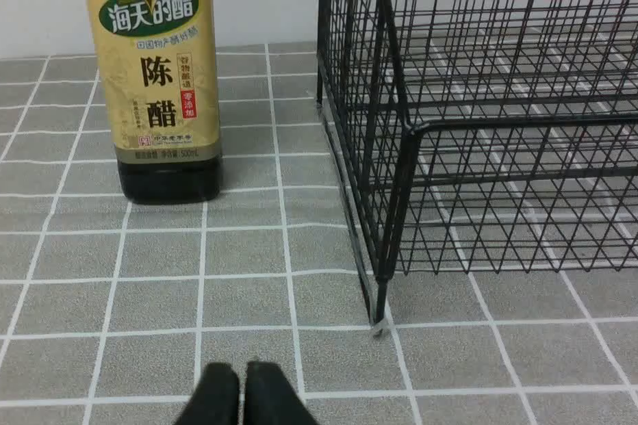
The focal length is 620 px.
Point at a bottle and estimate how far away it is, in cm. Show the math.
Pixel: (151, 33)
Edges: (106, 103), (218, 96)
Size in the image = sqrt((218 - 106)^2 + (103 - 96)^2) = 112 px
Actual size: about 6.0 cm
Depth = focal length * actual size / size in the image = 620 * 6.0 / 112 = 33.2 cm
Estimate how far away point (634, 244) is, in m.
0.35
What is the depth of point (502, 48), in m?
0.52
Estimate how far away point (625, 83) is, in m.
0.48
